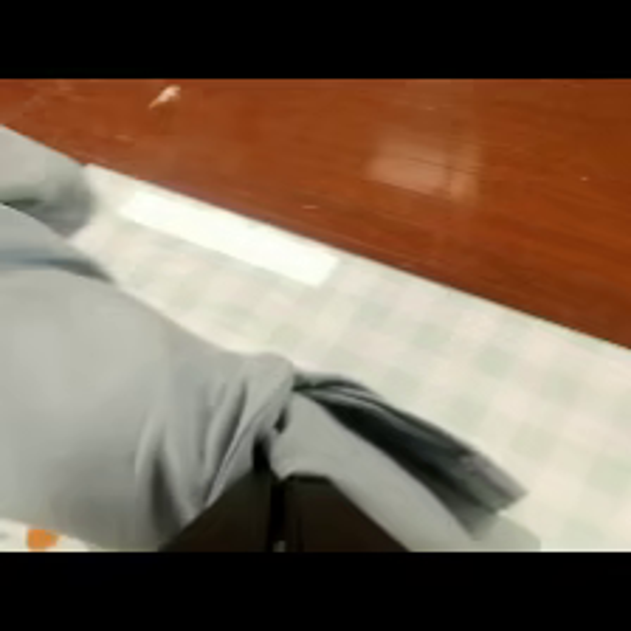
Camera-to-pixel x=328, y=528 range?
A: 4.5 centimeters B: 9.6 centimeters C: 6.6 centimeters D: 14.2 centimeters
D
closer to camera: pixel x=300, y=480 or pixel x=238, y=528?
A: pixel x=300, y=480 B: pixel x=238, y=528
B
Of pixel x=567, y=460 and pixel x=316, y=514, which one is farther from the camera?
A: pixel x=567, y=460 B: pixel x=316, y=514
A
